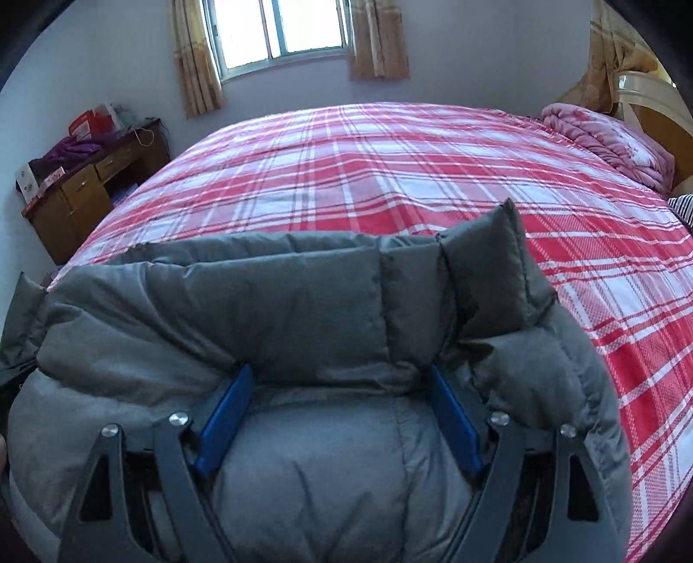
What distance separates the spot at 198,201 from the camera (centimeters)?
Maybe 31.3 centimeters.
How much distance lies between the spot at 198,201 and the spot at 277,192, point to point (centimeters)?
approx 12.4 centimeters
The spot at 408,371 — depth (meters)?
About 0.110 meters from the camera.
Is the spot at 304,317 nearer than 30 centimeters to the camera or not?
yes
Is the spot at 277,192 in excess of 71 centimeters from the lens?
no
